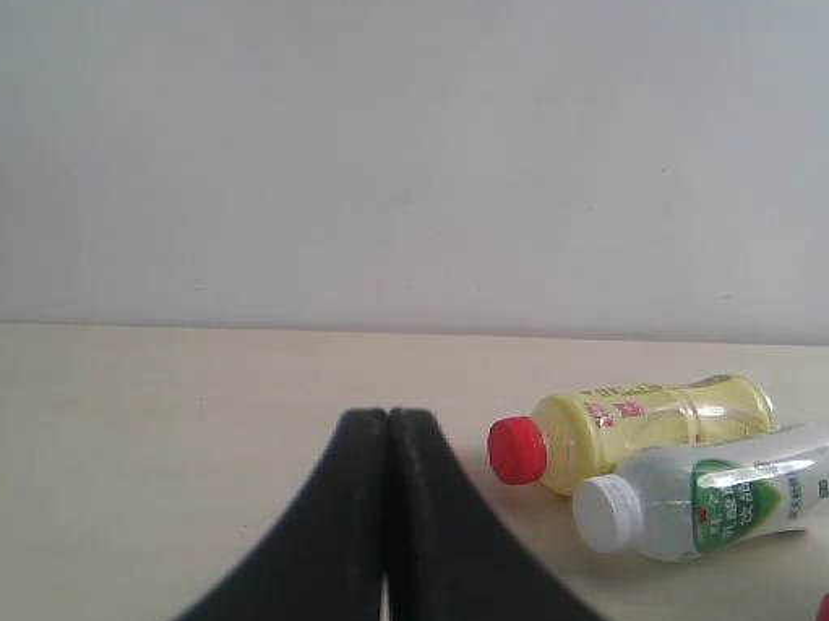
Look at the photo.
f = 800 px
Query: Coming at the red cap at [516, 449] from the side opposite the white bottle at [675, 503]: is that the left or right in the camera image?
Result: Left
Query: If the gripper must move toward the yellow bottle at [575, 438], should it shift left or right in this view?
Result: Right
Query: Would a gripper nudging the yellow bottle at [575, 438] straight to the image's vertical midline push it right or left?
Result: Left
